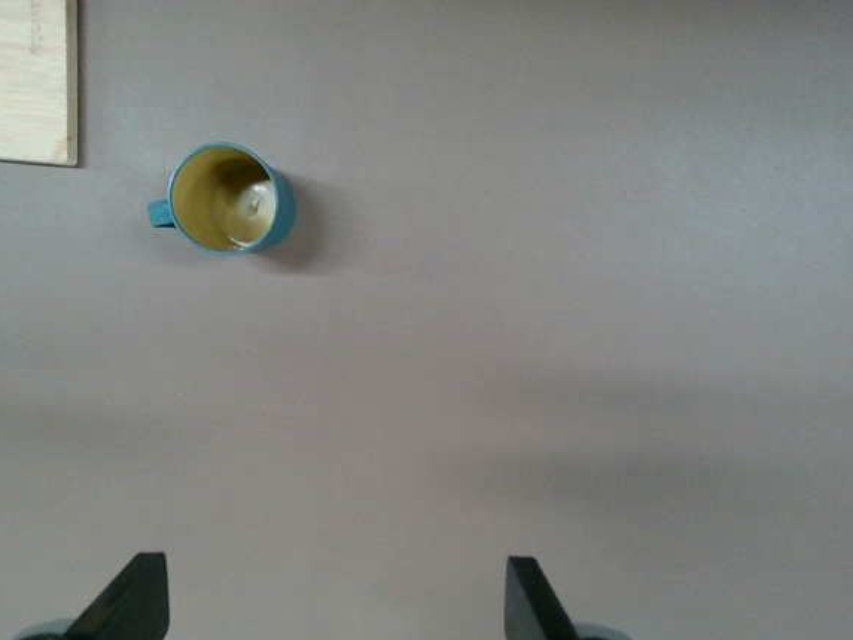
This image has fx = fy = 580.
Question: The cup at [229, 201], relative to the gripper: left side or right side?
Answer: My answer: left.

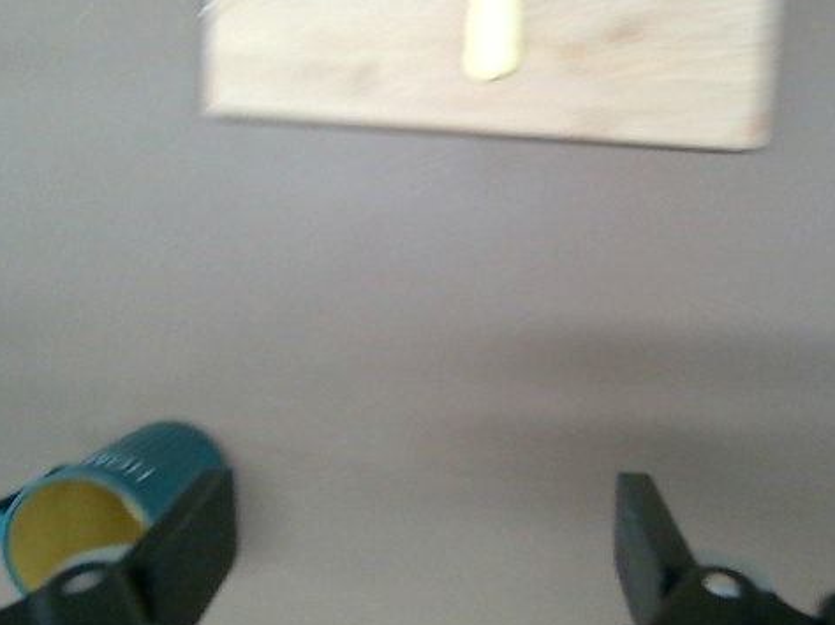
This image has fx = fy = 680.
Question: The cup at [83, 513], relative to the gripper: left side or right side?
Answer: My answer: left.

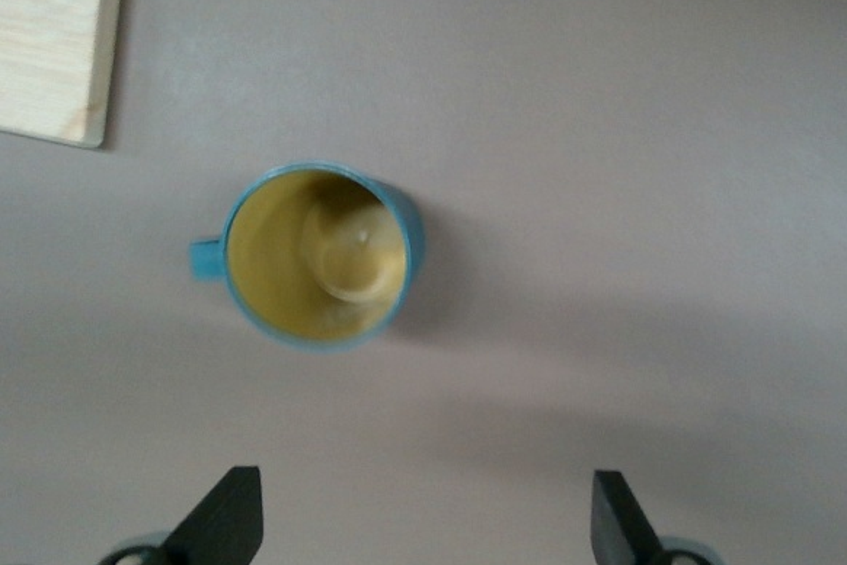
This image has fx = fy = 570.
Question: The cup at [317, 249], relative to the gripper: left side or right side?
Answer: My answer: left.

